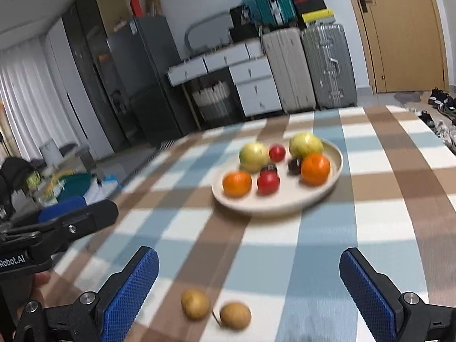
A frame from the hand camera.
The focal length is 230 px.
**Which horizontal direction does the yellow fruit at (193, 300) take toward the red tomato at (268, 182) in this image, right or left? Answer in JSON.**
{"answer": "right"}

**Toward the yellow fruit at (193, 300) in the image: is the red tomato at (268, 182) moved up or down? Answer in JSON.**
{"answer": "down"}

**For grasp planning: is the width of the red tomato at (268, 182) less than 1 centimeter? Answer in JSON.**
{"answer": false}

**Would a robot that picked up the yellow fruit at (193, 300) and carried it to the red tomato at (268, 182) need to move it farther from the camera or closer to the camera? Answer in JSON.**
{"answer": "farther"}

